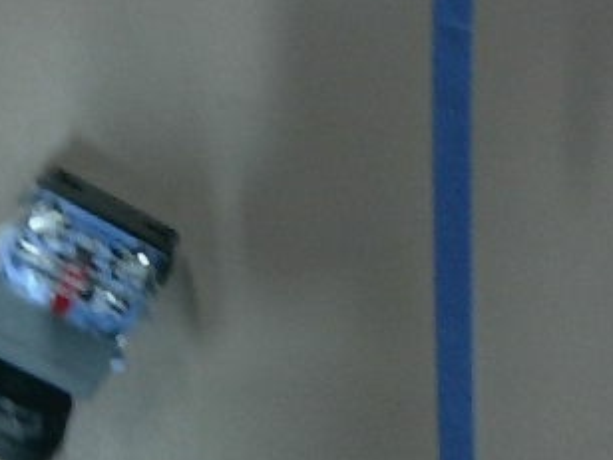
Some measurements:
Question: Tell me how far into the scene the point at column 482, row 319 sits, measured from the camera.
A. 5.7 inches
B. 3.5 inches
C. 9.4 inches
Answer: C

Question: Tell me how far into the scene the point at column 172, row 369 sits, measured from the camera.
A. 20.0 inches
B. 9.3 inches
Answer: B

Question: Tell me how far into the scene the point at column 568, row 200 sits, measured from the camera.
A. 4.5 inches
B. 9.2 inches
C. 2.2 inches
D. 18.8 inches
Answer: B

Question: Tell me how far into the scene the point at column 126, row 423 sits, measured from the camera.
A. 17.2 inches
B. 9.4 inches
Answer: B

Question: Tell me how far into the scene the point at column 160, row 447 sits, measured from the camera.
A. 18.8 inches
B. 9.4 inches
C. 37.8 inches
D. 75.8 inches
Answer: B

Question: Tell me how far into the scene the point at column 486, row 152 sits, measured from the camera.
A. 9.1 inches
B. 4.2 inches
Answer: A

